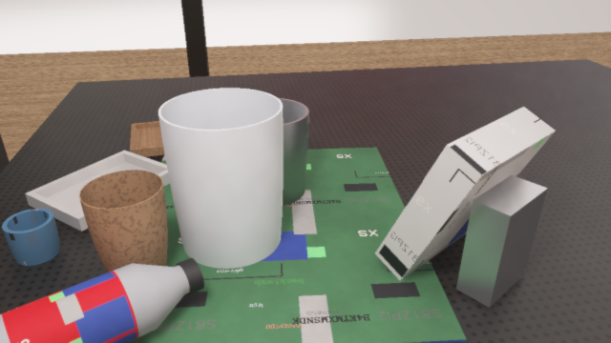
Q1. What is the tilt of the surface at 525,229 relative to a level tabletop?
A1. 90°.

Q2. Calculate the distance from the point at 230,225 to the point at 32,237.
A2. 20.2 centimetres.

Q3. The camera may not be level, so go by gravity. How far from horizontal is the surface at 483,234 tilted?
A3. 90°.

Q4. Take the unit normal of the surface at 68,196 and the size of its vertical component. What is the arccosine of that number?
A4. 0°.

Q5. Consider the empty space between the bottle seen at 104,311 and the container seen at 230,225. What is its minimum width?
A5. 3.4 centimetres.

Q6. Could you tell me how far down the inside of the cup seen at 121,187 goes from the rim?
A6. 9.4 centimetres.

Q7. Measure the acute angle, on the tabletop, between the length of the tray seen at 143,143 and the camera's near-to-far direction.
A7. 16°.

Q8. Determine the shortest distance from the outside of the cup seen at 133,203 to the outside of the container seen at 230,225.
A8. 1.1 centimetres.

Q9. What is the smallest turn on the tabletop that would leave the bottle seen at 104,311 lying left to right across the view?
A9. 38°.

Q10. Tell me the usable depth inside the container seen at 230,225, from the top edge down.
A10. 15.0 centimetres.

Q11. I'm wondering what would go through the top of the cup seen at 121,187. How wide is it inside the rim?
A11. 7.0 centimetres.

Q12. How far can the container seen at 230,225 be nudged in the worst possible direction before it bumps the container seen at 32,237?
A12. 12.6 centimetres.

